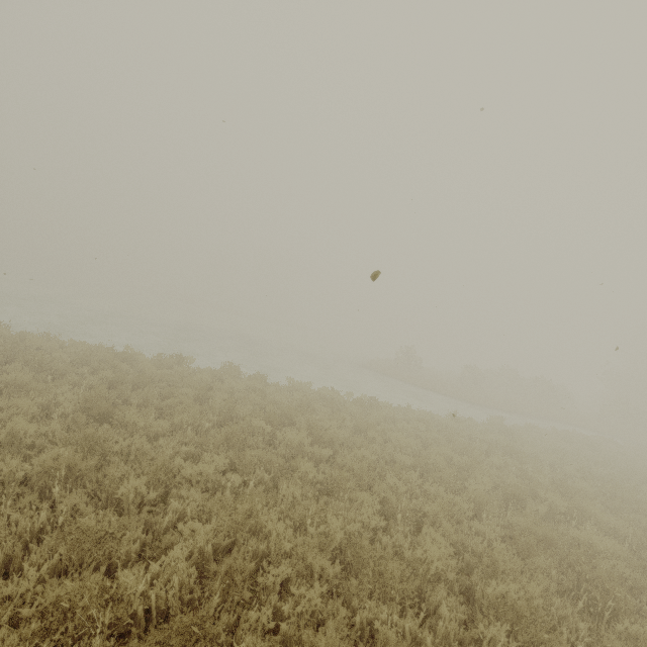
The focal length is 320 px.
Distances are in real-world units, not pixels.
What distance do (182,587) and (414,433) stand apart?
31.8 ft

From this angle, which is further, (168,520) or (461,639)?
(168,520)

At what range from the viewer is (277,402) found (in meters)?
10.6

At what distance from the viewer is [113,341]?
16375 millimetres

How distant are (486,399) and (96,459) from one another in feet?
86.5

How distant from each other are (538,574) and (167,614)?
528 cm

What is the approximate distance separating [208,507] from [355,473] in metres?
3.34

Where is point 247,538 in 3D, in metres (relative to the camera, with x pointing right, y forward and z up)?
(-1.09, 4.62, -3.07)

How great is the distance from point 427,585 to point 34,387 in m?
8.82

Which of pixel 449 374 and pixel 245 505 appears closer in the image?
pixel 245 505

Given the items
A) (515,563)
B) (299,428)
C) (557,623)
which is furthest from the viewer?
(299,428)

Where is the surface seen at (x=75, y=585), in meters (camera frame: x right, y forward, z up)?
(-2.35, 3.06, -2.49)

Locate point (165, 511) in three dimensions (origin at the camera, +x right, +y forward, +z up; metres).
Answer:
(-2.46, 5.03, -2.91)

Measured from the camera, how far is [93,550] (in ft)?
12.0

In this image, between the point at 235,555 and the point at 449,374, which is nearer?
the point at 235,555

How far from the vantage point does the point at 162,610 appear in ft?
11.4

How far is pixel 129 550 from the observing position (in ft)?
13.0

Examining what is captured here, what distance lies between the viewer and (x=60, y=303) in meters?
23.9

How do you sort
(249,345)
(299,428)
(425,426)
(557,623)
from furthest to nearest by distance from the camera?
(249,345) > (425,426) > (299,428) > (557,623)

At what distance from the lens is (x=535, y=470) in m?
10.0

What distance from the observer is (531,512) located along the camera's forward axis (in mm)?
6863

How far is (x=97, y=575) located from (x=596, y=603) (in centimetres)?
664
